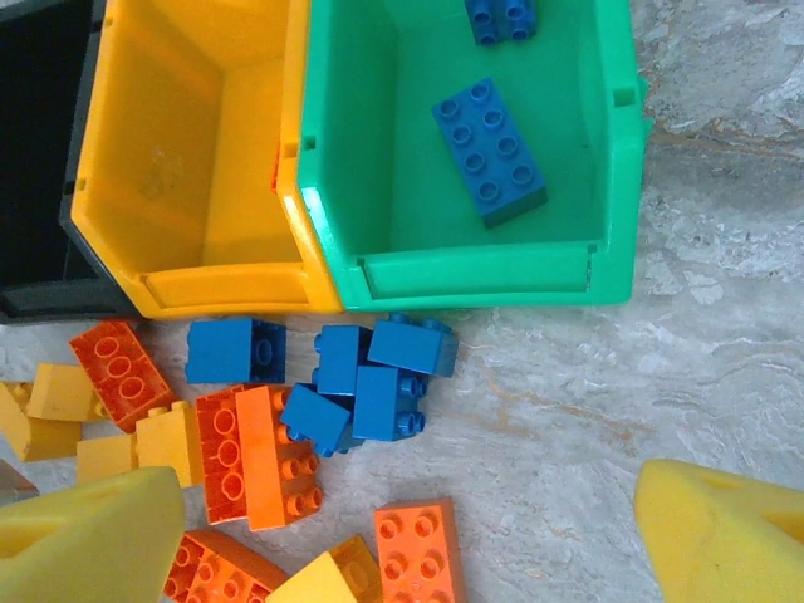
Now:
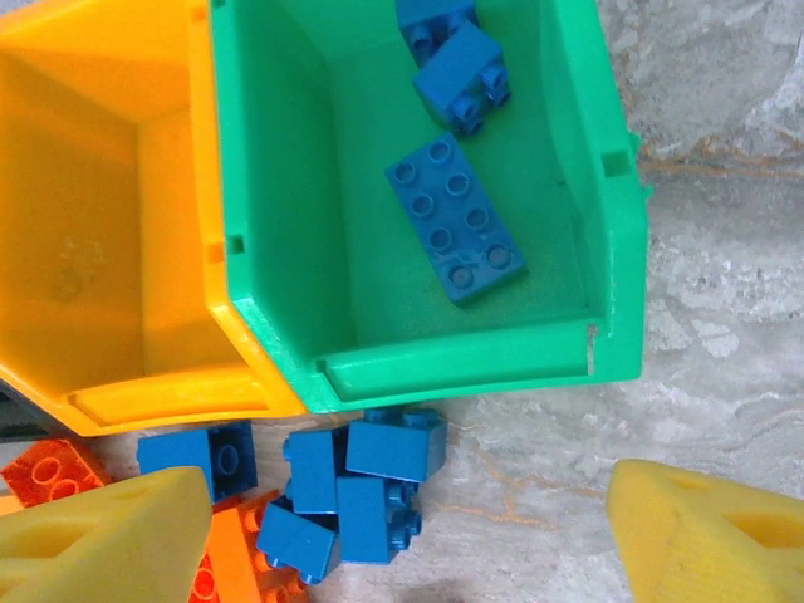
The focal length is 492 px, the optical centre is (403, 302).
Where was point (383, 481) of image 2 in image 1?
[398, 373]
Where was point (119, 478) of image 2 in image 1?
[164, 366]
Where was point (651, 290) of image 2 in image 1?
[651, 243]
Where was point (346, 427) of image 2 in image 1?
[371, 327]
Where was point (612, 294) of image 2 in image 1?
[610, 210]
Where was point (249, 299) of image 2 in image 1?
[313, 188]
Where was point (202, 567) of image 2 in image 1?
[229, 438]
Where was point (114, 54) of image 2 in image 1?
[222, 0]
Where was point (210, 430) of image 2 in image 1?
[254, 320]
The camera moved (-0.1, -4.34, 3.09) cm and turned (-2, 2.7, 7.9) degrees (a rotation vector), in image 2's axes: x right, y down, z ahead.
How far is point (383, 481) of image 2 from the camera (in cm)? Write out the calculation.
Same point in image 1: (398, 373)
Lens distortion: small
Without the rotation = (398, 373) rotated by (2, -2.7, -7.9) degrees = (384, 357)
Parallax in y = 357 - 481 = -124 px
Pixels from centre = 357 - 302 = 55 px
Depth = (focal length * move down - pixels from centre * move ahead) / parallax = (492 * (-4.34) - 55 * 3.09) / (-124) = (-2135.28 - 169.95) / (-124) = -2305.23 / (-124) = 18.6 cm
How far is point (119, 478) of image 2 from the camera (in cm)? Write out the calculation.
Same point in image 1: (164, 366)
Lens distortion: small
Without the rotation = (164, 366) rotated by (2, -2.7, -7.9) degrees = (146, 384)
Parallax in y = 384 - 478 = -94 px
Pixels from centre = 384 - 302 = 82 px
Depth = (focal length * move down - pixels from centre * move ahead) / parallax = (492 * (-4.34) - 82 * 3.09) / (-94) = (-2135.28 - 253.38) / (-94) = -2388.66 / (-94) = 25.4 cm
